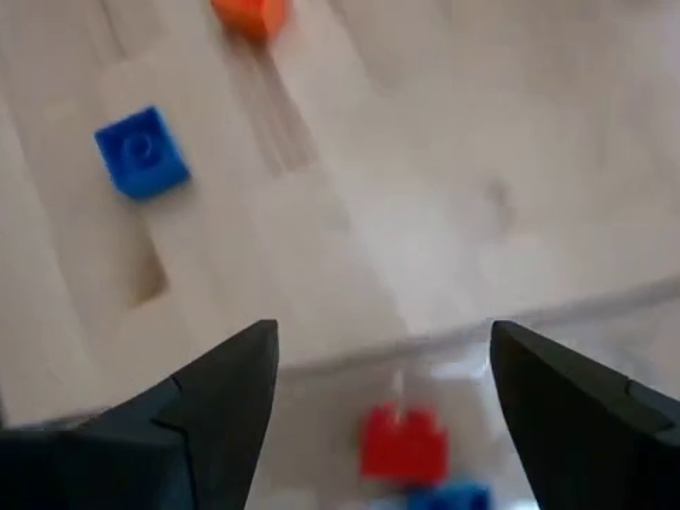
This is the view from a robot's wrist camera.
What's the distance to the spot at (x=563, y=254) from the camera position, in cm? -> 21.9 cm
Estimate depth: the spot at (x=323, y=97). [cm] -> 24.3 cm
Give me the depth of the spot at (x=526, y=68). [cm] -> 24.3 cm
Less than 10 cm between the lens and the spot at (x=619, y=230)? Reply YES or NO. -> NO
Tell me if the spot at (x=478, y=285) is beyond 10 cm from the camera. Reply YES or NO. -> YES
